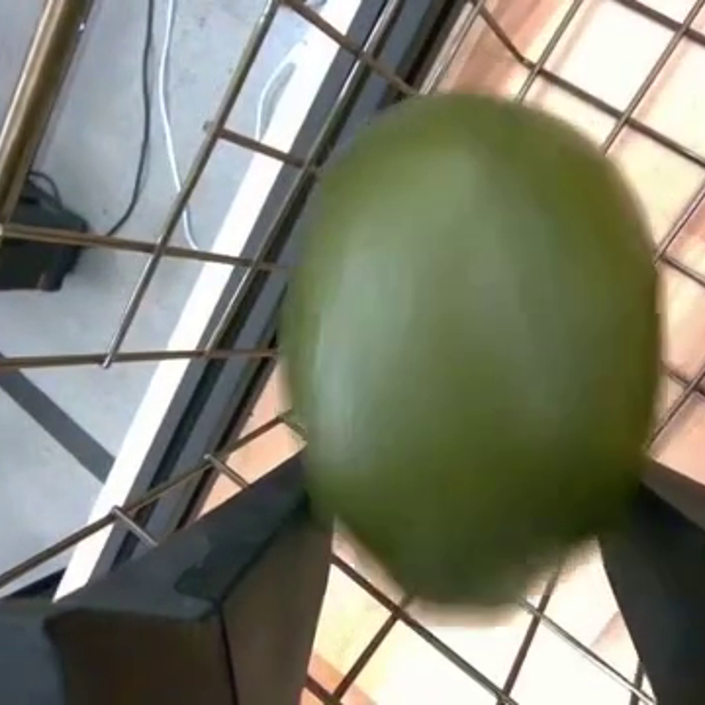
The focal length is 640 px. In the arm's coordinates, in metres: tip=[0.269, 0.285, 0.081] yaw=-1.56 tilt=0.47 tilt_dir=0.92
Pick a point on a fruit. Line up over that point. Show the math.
Fruit: pixel (469, 333)
Spot straight below the gripper: (465, 468)
Gap right in the picture ~ 0.012 m
Gap up in the picture ~ 0.025 m
Picture right, in the arm's axes = (cos(yaw), sin(yaw)) = (cos(-1.56), sin(-1.56)) = (0.011, -1.000)
Picture up, in the arm's axes = (-sin(yaw), cos(yaw)) = (1.000, 0.011)
Move = gap right * picture right + gap up * picture up = 0.012 * (0.011, -1.000) + 0.025 * (1.000, 0.011) = (0.025, -0.012) m
New position = tip + move = (0.269, 0.285) + (0.025, -0.012) = (0.294, 0.273) m
Length of the move = sqrt(0.025**2 + (-0.012)**2) = 0.028 m
Lined up already (within 0.02 m)? 0.028 >= 0.02, so no
